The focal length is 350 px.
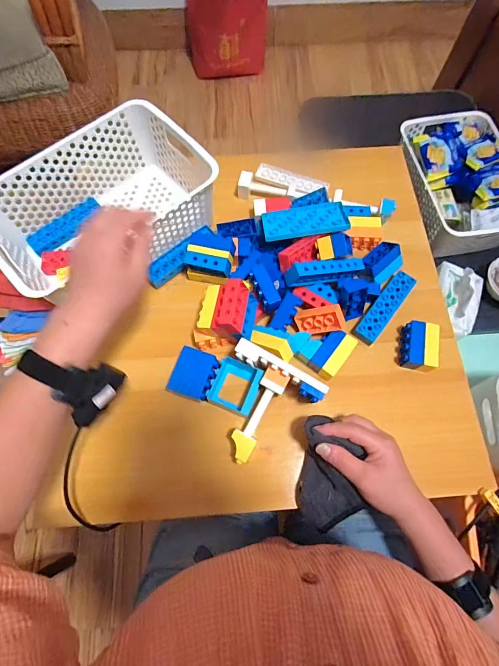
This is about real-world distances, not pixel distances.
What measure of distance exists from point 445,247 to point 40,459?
0.78 m

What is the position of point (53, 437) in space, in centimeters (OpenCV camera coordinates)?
(-19.5, 10.3, 34.8)

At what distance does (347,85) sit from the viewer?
61.02 inches

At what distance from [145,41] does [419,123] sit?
1.36 metres

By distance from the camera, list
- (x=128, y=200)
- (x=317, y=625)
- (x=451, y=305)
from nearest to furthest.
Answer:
(x=317, y=625) → (x=128, y=200) → (x=451, y=305)

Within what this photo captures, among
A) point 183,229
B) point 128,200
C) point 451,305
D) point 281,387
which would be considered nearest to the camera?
point 281,387

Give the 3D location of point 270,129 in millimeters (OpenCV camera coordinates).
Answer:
(85, -833, 1436)

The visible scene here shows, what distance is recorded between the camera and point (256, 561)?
303 millimetres

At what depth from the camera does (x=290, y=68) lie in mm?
1563

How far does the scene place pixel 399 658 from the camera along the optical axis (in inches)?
8.43

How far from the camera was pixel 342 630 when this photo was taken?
23.0cm

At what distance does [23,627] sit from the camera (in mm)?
220

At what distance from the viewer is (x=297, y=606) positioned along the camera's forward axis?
0.25m

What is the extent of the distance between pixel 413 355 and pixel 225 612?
389mm

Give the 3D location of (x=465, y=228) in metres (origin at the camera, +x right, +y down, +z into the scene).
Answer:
(0.457, -0.221, 0.741)

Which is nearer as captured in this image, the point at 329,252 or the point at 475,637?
the point at 475,637

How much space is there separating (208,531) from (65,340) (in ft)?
1.02

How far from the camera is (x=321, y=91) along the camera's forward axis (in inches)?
60.64

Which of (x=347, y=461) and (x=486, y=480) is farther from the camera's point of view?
(x=486, y=480)

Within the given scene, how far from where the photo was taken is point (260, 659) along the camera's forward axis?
20.5cm

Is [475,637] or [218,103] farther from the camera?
[218,103]

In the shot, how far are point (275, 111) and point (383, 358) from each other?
4.467 ft

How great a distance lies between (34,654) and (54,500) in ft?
0.92
